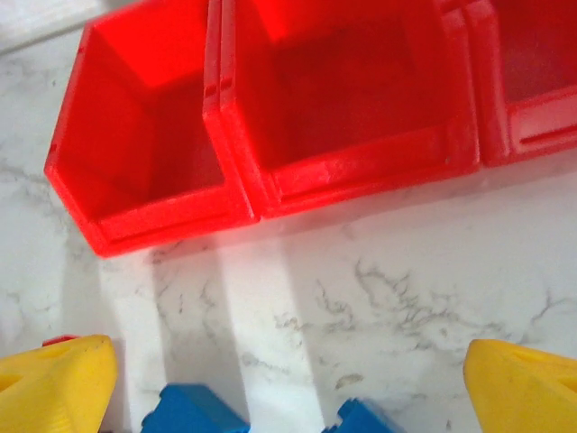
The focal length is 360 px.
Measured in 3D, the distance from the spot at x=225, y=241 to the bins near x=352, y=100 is 13.4 cm.
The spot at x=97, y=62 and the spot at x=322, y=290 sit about 24.5 cm from each other.
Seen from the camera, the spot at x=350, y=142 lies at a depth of 23.8 cm.
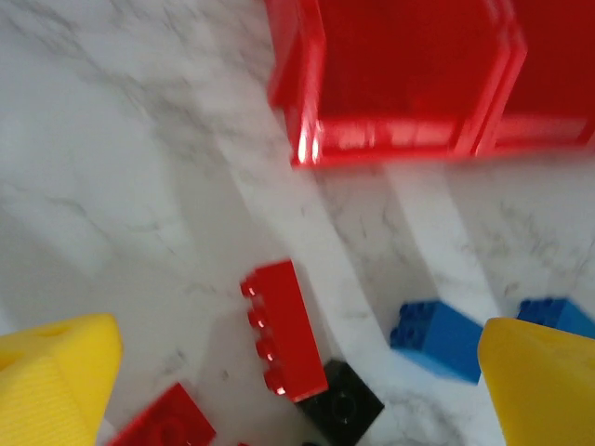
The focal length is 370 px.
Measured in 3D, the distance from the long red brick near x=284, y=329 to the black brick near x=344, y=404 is 5.0 cm.
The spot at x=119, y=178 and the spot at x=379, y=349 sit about 17.7 cm from each other.
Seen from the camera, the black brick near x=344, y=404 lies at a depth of 17.8 cm.
